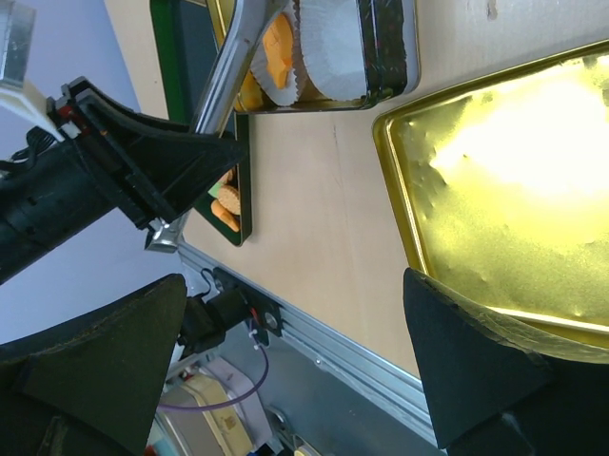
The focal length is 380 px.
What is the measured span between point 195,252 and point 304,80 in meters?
0.557

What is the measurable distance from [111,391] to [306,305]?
0.432 metres

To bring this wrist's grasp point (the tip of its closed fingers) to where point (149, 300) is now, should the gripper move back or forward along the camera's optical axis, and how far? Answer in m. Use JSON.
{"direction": "back", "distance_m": 0.034}

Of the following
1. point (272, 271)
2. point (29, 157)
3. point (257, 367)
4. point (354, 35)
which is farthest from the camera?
point (257, 367)

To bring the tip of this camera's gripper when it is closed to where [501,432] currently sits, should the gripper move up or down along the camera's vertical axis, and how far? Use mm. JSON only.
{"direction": "down", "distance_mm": 21}

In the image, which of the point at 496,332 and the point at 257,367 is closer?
the point at 496,332

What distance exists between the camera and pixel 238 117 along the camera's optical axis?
1.382 ft

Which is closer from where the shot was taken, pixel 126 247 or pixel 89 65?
pixel 89 65

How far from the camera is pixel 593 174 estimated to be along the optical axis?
20.6cm

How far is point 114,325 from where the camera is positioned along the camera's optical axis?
94mm

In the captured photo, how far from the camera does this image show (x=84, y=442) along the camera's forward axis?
0.081 meters

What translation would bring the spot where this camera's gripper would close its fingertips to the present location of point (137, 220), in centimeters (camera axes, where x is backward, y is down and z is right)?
(-11.3, -2.6, -11.3)

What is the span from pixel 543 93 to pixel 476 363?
18.9 cm

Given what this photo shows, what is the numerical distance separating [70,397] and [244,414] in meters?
0.845

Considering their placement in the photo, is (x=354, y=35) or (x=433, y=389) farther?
(x=354, y=35)

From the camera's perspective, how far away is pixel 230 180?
0.505 meters

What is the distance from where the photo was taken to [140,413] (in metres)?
0.108

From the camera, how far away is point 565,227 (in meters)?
0.228

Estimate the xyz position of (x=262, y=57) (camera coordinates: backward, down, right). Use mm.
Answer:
(-354, -164, -42)

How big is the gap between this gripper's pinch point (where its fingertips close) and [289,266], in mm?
361

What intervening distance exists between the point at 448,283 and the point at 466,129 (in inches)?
5.10

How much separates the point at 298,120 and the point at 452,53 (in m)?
0.170

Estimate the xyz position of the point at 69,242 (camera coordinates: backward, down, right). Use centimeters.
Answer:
(-72.3, 2.3, -45.9)

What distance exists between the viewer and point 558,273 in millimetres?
242

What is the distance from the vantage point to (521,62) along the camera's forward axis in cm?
21.1

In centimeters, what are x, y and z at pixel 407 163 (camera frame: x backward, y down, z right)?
(-29.6, -5.3, 8.0)

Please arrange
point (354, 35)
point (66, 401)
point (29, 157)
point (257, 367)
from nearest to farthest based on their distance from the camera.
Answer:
point (66, 401) < point (29, 157) < point (354, 35) < point (257, 367)
